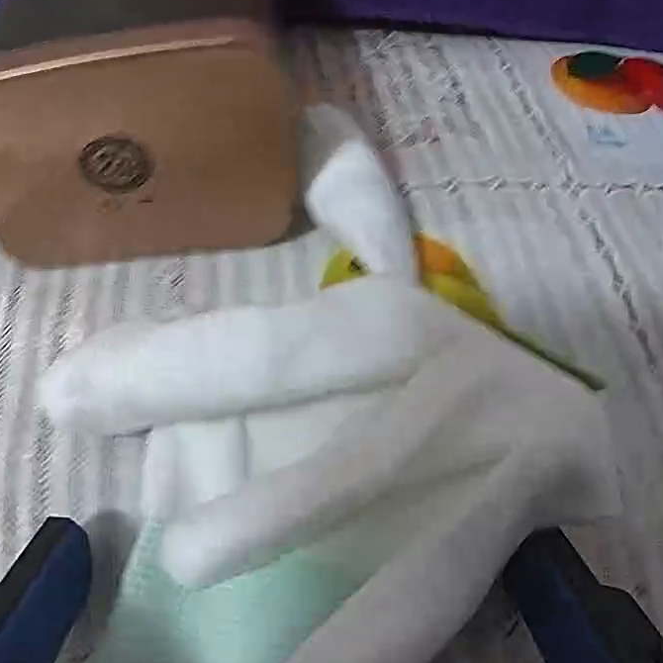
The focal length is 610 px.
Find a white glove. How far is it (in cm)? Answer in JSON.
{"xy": [440, 442], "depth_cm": 10.4}
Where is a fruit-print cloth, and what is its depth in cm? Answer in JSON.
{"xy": [638, 241], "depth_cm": 16.1}
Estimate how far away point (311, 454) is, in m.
0.108
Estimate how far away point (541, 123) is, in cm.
19.0
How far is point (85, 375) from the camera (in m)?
0.123
